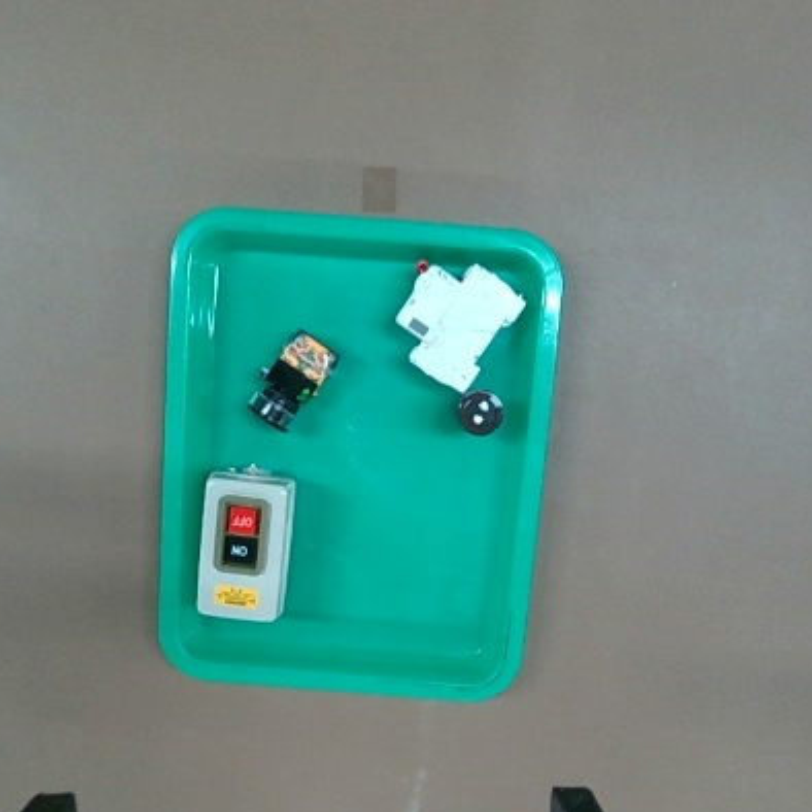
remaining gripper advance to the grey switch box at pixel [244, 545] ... 14.8 inches
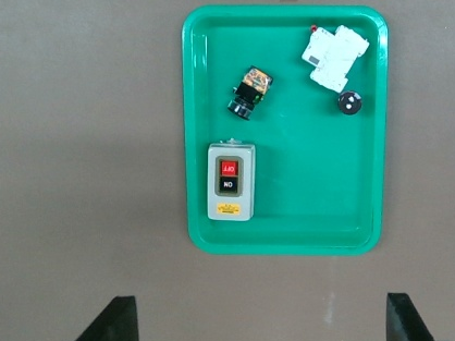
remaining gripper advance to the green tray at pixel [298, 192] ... 16.8 inches
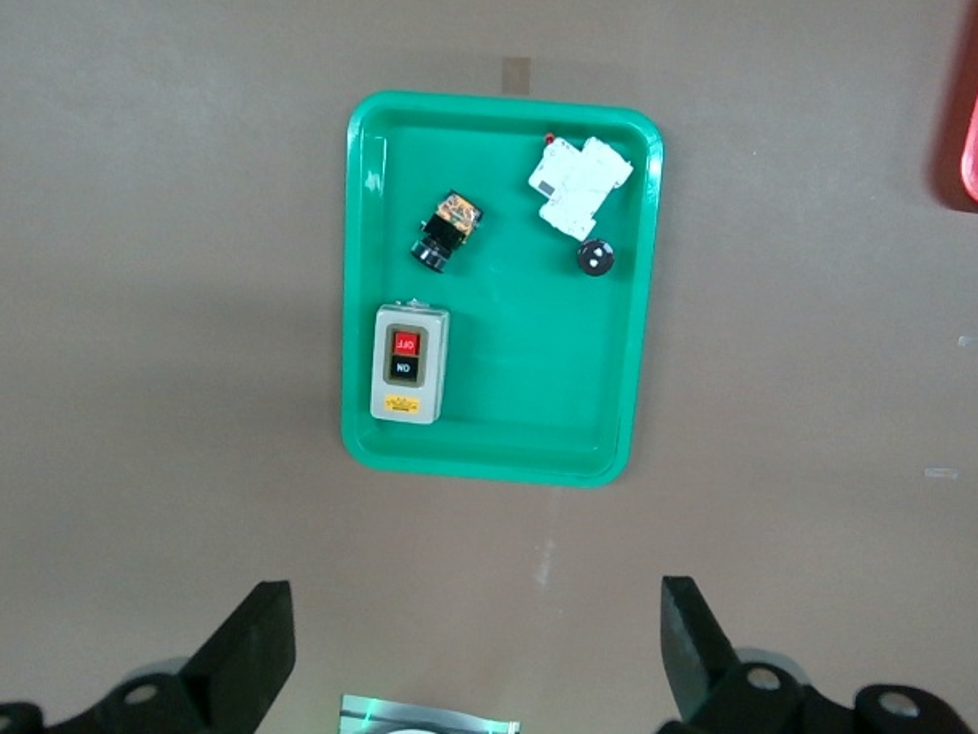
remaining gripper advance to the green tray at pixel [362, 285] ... 15.3 inches
